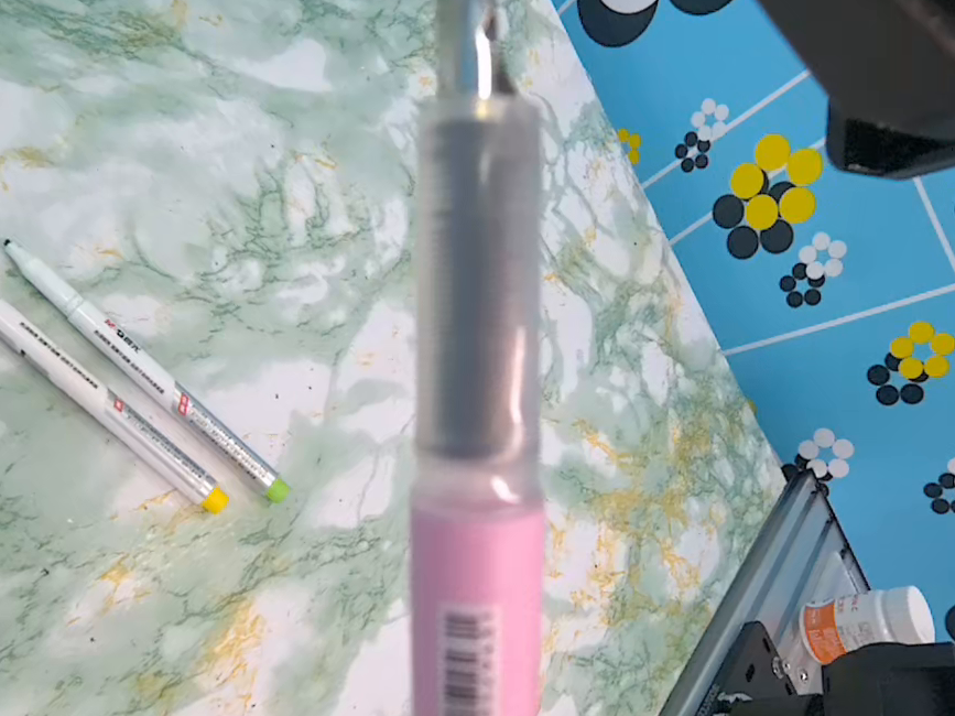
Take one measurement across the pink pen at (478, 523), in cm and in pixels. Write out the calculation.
Physical size ≈ 1.1 cm
Opposite edges: (412, 523), (544, 523)
Size in the image = 544 − 412 = 132 px
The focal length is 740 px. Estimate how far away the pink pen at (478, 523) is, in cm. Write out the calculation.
Depth = focal length × physical size ÷ size in the image = 740 × 1.1 ÷ 132 = 6.2 cm
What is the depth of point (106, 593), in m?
0.250
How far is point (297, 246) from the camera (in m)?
0.356
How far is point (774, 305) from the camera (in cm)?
66.2
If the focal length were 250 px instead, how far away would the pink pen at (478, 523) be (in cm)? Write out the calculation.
Depth = focal length × physical size ÷ size in the image = 250 × 1.1 ÷ 132 = 2.1 cm
